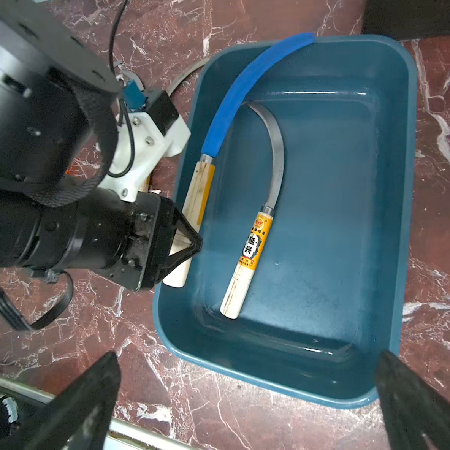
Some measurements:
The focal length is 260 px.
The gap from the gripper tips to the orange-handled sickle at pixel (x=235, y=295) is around 9 in.
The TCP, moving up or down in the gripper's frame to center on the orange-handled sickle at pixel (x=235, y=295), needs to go 5 in down.
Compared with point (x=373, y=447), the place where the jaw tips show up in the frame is higher.
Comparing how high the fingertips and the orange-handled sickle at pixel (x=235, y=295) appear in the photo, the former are lower.
